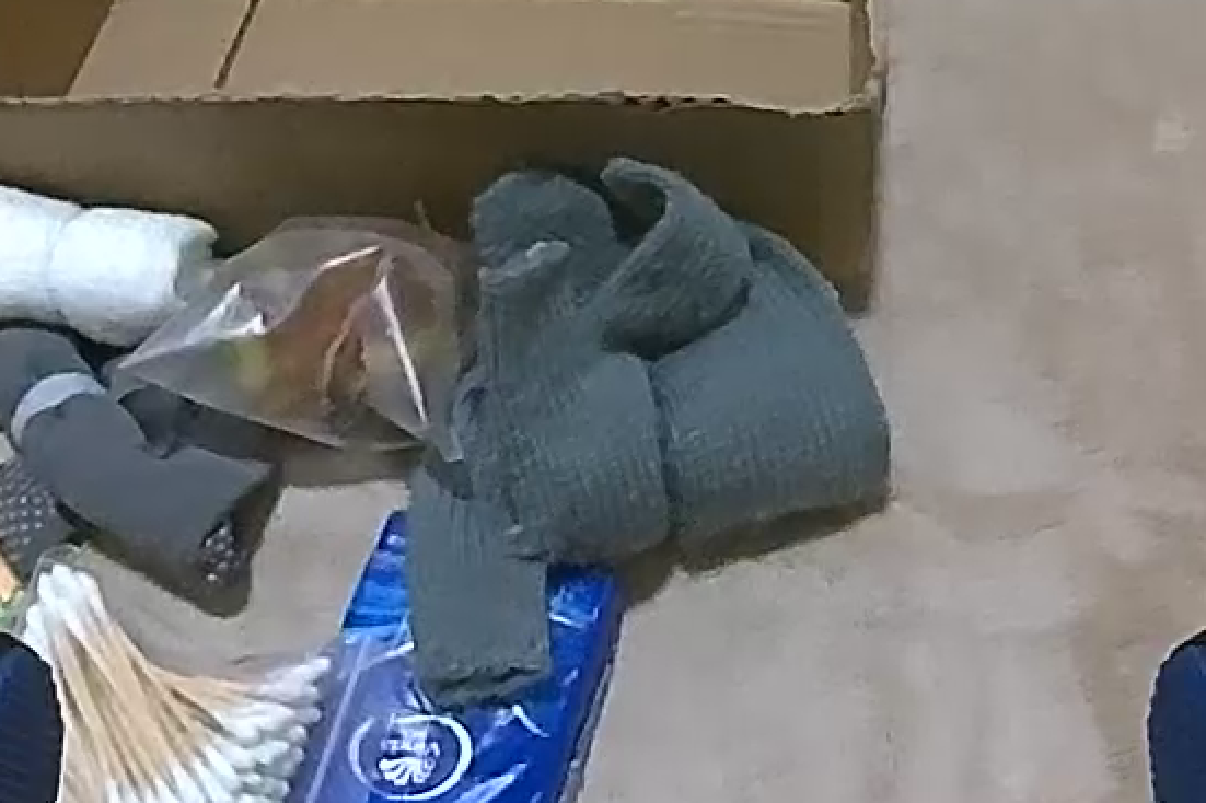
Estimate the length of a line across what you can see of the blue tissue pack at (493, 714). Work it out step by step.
Physical span ≈ 5.6 cm
Edges: (331, 669), (589, 741)
Span in the image = sqrt((589 - 331)^2 + (741 - 669)^2) = 268 px
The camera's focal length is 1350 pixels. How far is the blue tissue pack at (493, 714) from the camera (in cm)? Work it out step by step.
Distance from the camera = focal length * physical span / span in the image = 1350 * 5.6 / 268 = 28.2 cm
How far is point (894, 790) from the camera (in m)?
0.268
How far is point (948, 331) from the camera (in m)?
0.335
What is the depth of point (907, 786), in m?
0.269
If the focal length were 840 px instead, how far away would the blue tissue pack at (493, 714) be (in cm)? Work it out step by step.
Distance from the camera = focal length * physical span / span in the image = 840 * 5.6 / 268 = 17.6 cm
